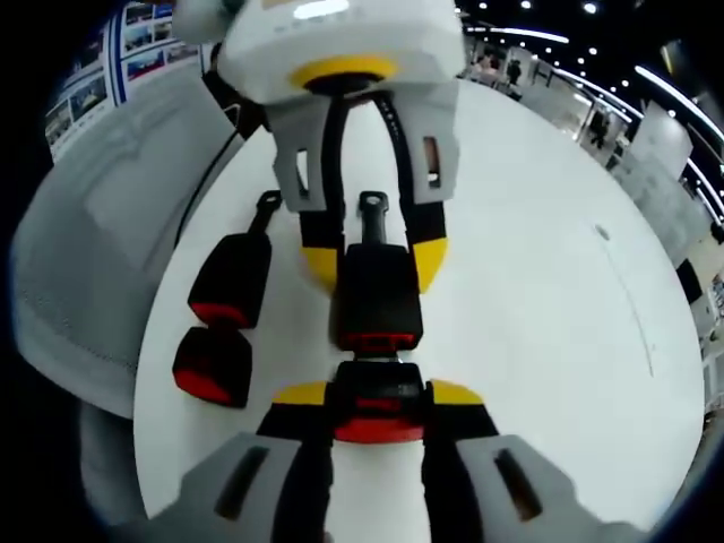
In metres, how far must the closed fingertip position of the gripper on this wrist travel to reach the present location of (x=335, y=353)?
0.04

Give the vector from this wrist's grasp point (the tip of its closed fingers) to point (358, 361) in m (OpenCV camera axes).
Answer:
(-0.010, -0.015, 0.002)

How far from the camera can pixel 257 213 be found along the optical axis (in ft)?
0.71

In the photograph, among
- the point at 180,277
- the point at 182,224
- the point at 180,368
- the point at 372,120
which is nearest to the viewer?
the point at 180,368

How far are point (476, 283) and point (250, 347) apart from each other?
181mm

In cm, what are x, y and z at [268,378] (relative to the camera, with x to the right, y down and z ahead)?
(-6.6, 6.7, 13.7)

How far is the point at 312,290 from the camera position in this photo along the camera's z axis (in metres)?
0.18

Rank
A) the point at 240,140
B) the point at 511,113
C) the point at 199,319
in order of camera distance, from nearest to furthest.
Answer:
the point at 199,319 < the point at 240,140 < the point at 511,113

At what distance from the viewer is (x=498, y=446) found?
0.05m

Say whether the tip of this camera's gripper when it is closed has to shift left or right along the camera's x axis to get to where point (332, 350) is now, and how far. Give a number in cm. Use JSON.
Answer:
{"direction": "left", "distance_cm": 2.9}

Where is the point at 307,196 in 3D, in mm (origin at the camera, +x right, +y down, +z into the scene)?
(-33, -42, 117)

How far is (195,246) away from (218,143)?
0.21 m

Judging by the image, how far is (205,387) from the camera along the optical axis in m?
0.10

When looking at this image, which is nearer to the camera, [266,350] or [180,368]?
[180,368]

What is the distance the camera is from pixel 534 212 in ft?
0.84

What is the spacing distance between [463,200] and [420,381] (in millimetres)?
212

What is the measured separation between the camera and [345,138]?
1.099ft

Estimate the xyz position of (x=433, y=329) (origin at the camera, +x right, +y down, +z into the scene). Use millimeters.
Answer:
(46, 38, 163)

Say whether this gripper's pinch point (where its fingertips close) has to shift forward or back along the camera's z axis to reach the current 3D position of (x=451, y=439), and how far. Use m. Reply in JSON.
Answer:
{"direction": "back", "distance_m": 0.067}

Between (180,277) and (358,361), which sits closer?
(358,361)

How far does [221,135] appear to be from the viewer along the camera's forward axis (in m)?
0.28

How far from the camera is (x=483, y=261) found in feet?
0.66

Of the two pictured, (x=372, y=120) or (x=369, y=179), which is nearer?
(x=369, y=179)

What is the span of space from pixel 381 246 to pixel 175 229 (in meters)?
0.25

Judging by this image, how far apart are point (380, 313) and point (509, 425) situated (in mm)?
124

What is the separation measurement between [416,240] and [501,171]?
29.3cm

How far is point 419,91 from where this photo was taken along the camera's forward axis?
0.08 metres
